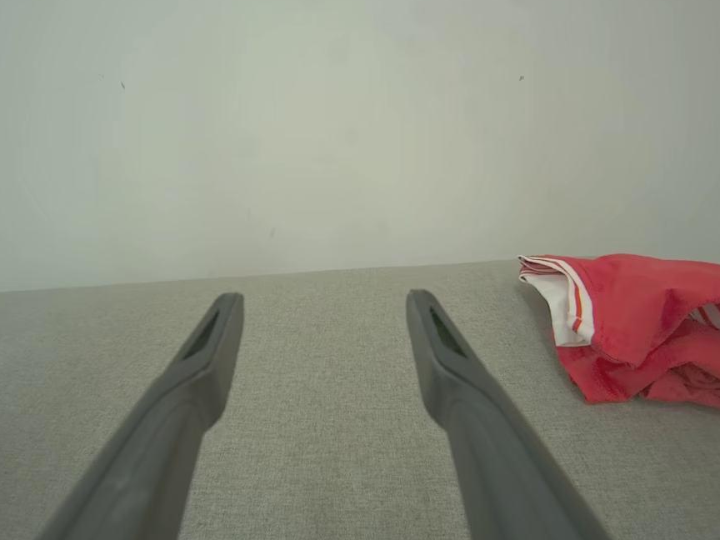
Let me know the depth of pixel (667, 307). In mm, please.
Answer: 251
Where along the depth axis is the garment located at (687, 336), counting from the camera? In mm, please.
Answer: 260
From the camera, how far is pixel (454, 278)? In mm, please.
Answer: 459
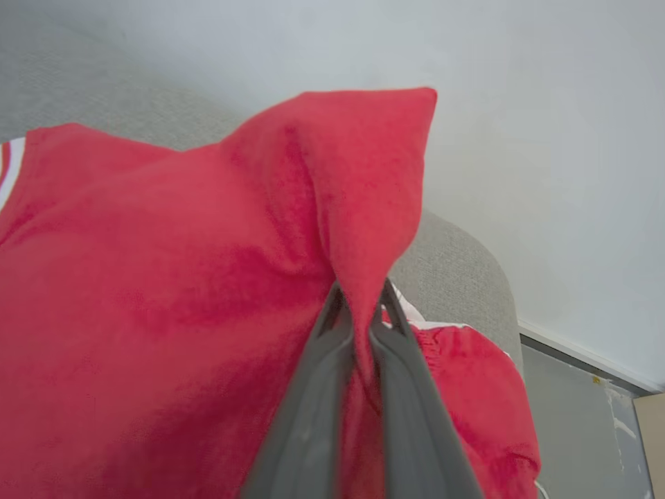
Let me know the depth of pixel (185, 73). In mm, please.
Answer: 450
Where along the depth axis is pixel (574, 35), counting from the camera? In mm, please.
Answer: 303
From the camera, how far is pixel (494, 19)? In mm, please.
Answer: 316
